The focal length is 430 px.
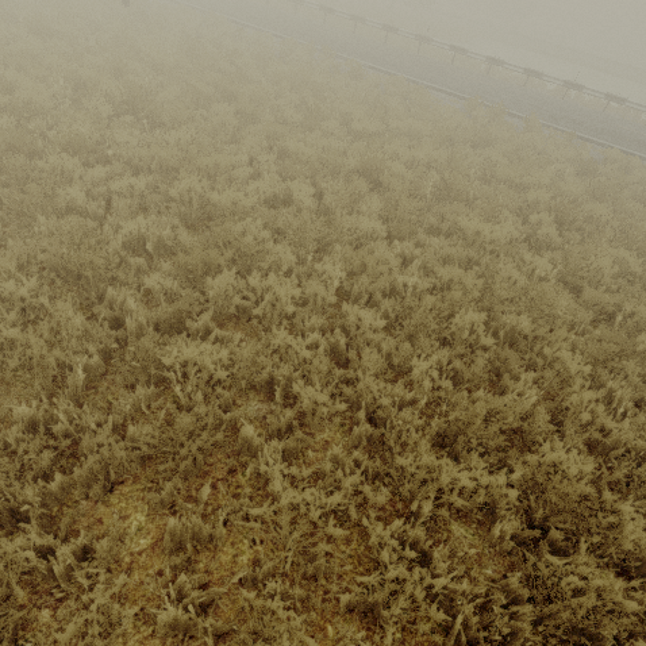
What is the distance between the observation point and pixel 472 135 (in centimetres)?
1219

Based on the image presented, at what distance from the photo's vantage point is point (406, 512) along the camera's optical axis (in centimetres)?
368

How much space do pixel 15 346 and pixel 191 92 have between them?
26.0ft

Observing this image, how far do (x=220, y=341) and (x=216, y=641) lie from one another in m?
2.80

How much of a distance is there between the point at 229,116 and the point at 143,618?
8.87m

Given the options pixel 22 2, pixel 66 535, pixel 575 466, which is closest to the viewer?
pixel 66 535

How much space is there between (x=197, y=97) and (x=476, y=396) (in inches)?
364

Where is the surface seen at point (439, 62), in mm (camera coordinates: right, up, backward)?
(5937, 13069, -22041)

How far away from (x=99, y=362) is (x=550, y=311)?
5.42 m

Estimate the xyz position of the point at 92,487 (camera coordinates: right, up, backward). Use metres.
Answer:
(-1.79, -1.29, -3.43)

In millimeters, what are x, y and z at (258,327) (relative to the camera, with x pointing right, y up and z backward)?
(-756, -64, -5216)

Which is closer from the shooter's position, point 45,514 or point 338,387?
point 45,514

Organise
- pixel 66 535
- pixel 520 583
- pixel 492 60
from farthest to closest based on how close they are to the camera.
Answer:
pixel 492 60, pixel 520 583, pixel 66 535

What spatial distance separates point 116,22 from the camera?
45.5 feet

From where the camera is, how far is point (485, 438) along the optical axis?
4.14m

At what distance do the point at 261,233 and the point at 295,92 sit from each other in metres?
8.99

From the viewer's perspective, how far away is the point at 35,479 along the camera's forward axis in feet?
10.7

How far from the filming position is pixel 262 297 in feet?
17.4

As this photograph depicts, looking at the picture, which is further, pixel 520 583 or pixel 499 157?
pixel 499 157

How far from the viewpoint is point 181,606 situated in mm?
2723

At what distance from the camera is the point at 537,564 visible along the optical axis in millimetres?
3030

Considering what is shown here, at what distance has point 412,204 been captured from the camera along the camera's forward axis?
737 cm

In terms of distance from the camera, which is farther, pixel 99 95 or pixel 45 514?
pixel 99 95
